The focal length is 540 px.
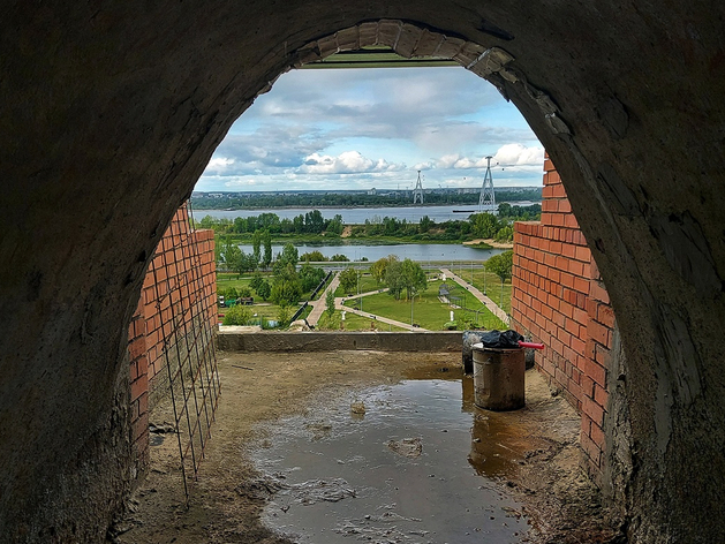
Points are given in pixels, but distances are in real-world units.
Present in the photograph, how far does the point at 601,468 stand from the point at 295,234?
32.9 ft

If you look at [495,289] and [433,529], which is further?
[495,289]

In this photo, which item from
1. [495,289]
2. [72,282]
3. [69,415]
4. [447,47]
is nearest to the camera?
[72,282]

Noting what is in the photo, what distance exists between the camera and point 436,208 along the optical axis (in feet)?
41.7

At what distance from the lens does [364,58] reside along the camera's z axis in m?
4.05

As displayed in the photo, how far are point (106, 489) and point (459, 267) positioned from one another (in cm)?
1044

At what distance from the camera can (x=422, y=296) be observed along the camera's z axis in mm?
11039

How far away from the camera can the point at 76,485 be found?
2.20m

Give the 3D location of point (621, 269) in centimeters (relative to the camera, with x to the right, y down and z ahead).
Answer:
(106, -1, 219)

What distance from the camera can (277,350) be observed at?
6184 mm

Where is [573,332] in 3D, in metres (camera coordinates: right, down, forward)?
(1.67, 0.48, 4.27)

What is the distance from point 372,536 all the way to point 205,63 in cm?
224

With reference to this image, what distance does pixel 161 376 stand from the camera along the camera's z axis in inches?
173

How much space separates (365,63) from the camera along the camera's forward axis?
14.2 ft

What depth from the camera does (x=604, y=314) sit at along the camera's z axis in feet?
9.57

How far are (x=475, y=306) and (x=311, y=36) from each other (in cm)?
840

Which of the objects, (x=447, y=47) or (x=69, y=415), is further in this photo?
(x=447, y=47)

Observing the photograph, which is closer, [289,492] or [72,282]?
[72,282]

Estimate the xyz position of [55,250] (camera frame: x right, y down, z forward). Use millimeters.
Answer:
(-755, -52, 1324)

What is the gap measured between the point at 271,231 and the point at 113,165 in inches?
424

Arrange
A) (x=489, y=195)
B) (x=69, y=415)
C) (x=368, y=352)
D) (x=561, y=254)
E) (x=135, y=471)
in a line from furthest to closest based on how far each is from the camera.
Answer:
(x=489, y=195) → (x=368, y=352) → (x=561, y=254) → (x=135, y=471) → (x=69, y=415)

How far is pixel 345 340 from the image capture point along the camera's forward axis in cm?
618

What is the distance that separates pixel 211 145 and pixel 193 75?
38.6 inches
